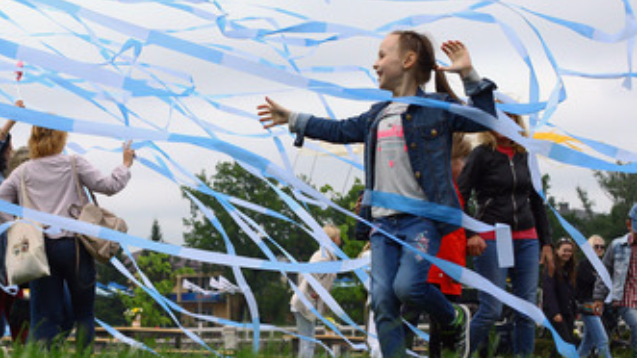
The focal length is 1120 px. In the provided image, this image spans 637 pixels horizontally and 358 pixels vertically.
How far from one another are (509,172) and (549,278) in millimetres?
3459

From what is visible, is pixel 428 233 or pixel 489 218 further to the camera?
pixel 489 218

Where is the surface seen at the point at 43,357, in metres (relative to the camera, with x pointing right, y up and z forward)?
(-1.06, -0.69, 4.23)

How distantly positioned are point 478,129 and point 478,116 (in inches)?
27.0

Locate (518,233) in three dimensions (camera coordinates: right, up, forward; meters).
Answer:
(1.30, -0.36, 7.50)

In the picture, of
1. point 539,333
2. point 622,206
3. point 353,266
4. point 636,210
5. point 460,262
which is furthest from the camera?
point 622,206

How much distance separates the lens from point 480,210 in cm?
748

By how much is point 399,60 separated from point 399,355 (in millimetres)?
1503

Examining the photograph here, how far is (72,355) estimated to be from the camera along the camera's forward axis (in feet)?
15.3

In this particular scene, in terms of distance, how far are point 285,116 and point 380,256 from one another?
0.90 metres

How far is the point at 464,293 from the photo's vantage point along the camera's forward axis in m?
11.4

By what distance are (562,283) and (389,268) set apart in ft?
19.4

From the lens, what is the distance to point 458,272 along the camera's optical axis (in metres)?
4.89

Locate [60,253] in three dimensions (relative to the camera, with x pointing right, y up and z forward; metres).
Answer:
(-1.59, -0.46, 6.81)

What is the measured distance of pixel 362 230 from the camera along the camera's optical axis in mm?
5980

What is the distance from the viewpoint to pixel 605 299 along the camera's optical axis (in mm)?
11231

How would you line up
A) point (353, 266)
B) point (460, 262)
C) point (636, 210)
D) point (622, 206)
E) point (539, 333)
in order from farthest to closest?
point (622, 206) → point (539, 333) → point (636, 210) → point (460, 262) → point (353, 266)

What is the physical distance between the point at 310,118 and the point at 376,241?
78 cm

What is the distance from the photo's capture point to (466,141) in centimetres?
789

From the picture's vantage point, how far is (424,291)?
5607 millimetres

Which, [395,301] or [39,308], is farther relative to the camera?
[39,308]

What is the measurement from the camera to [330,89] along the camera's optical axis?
4613 millimetres

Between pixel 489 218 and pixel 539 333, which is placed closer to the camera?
pixel 489 218
